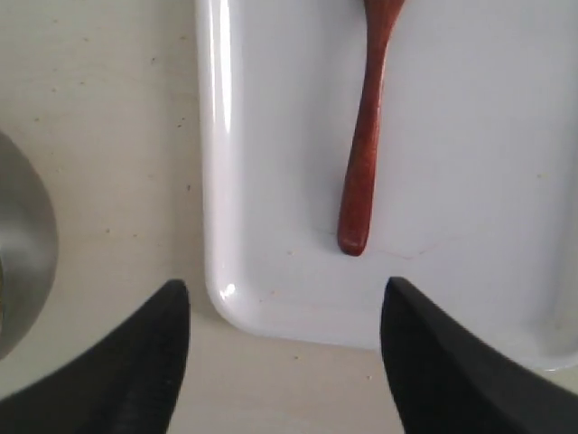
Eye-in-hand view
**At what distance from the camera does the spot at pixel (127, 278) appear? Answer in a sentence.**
Relative to the camera, the spot at pixel (127, 278) sits at a depth of 10.0 in.

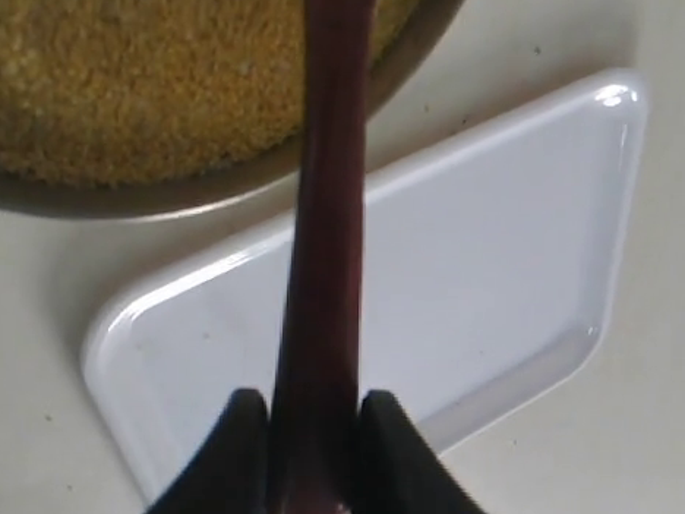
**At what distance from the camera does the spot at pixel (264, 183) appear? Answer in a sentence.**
Relative to the camera, the spot at pixel (264, 183) sits at a depth of 6.4 in.

